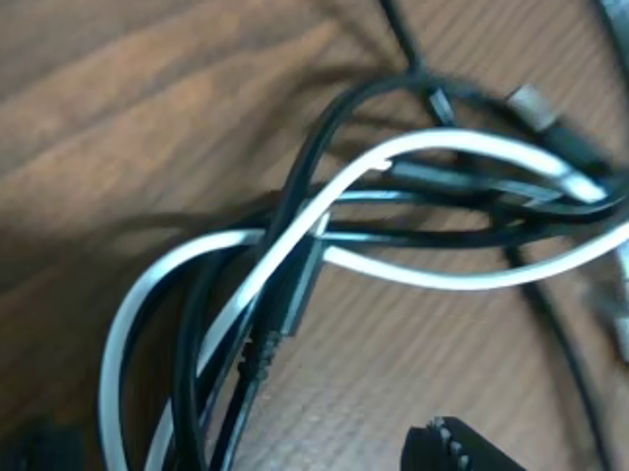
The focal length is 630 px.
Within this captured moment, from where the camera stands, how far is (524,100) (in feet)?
0.612

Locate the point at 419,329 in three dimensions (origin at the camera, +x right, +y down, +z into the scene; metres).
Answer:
(0.025, 0.023, 0.157)

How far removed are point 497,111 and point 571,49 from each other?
0.141ft

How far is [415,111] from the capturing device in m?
0.173

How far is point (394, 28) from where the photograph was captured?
0.173 metres

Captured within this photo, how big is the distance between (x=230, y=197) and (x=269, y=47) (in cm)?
4.2

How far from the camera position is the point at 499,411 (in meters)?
0.162

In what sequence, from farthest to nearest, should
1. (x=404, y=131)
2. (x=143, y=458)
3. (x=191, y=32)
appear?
(x=404, y=131)
(x=191, y=32)
(x=143, y=458)

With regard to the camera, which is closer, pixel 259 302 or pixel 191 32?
pixel 259 302

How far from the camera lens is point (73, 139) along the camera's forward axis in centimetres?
13.1

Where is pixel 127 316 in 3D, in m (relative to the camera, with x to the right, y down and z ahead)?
(-0.037, 0.016, 0.123)

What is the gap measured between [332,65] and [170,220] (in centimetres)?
6.1

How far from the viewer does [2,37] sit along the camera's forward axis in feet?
0.423

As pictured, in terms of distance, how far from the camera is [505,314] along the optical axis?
6.67 inches

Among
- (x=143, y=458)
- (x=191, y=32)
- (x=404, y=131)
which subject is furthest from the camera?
(x=404, y=131)

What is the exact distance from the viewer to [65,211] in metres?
0.126

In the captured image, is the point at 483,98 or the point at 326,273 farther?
the point at 483,98

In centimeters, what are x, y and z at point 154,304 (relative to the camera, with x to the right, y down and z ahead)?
(-3.3, 1.4, 12.9)

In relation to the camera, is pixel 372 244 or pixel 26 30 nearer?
pixel 26 30

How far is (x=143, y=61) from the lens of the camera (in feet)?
0.466

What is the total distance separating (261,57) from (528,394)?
4.25 inches

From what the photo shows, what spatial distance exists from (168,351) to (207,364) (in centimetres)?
1.2

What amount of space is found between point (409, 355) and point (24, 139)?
100mm
